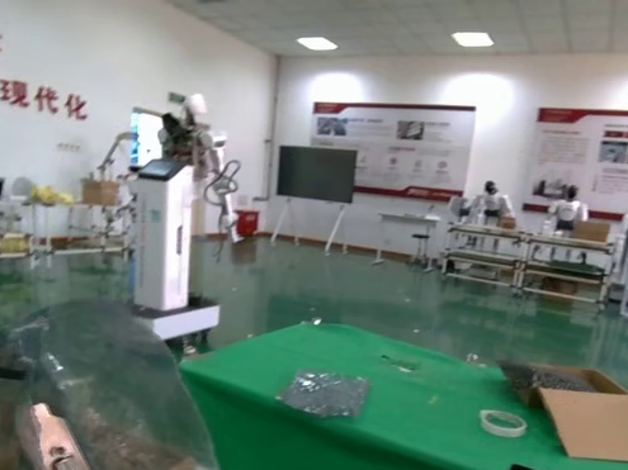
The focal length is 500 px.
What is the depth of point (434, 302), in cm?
536.4
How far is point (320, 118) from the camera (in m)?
7.719
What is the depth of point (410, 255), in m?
7.471
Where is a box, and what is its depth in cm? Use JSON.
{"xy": [98, 193], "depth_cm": 523.5}
